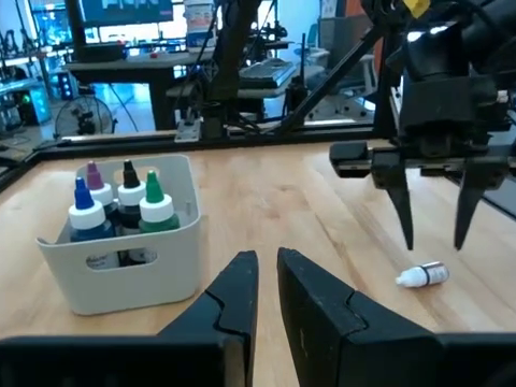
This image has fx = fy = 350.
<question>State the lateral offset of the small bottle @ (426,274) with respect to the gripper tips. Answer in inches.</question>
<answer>Right: 6.6 inches.</answer>
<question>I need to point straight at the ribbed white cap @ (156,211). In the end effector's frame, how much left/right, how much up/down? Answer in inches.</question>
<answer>Left: 2.8 inches, then down: 2.0 inches.</answer>
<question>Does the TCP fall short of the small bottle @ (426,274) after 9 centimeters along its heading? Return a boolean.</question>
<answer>True</answer>
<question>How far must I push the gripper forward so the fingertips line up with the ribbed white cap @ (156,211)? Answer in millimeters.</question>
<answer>163 millimeters.</answer>
